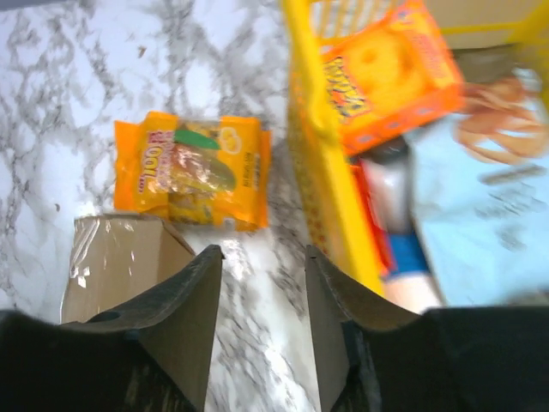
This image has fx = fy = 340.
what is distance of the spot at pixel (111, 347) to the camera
52 millimeters
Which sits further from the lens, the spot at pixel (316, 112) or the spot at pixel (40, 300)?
the spot at pixel (40, 300)
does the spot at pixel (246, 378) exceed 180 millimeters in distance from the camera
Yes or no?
yes
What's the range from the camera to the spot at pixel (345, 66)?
327 millimeters
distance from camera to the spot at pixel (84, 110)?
461 millimeters
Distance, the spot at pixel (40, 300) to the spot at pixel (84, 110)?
254 millimeters
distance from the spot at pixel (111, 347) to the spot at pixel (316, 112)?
198 millimeters
